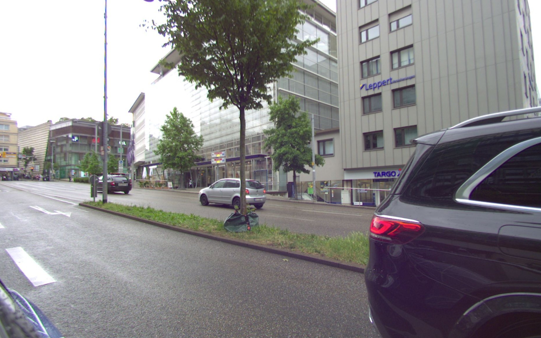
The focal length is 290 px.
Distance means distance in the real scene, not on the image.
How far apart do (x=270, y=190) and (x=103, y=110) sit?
8.22 meters

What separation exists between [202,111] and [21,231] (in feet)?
128

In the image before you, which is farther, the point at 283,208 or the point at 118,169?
the point at 118,169

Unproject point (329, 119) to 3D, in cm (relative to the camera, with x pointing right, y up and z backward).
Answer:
(838, 677, -4121)

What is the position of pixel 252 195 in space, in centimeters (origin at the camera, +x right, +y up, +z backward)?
(-79, -115, -1288)

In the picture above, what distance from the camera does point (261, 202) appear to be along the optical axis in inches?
514

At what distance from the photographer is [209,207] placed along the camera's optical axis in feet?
48.0

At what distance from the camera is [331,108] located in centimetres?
4177

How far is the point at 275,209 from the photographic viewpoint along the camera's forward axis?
14426 millimetres

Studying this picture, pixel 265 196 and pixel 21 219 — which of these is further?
pixel 265 196

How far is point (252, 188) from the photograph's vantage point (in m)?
13.0

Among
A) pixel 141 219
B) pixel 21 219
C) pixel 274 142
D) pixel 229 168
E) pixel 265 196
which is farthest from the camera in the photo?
pixel 229 168

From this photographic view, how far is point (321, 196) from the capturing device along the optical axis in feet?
103

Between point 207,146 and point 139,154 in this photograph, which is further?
point 139,154

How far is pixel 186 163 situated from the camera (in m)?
33.0

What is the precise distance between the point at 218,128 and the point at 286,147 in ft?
74.2

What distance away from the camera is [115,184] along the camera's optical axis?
2181cm

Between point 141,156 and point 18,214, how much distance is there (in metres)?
65.9

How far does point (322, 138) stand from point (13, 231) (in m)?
24.7

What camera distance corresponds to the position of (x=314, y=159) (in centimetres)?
1963

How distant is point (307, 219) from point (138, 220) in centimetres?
577

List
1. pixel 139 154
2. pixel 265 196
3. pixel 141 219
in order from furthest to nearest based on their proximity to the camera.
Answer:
pixel 139 154 → pixel 265 196 → pixel 141 219

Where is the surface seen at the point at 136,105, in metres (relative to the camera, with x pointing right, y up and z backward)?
(-35.29, 16.19, -76.57)
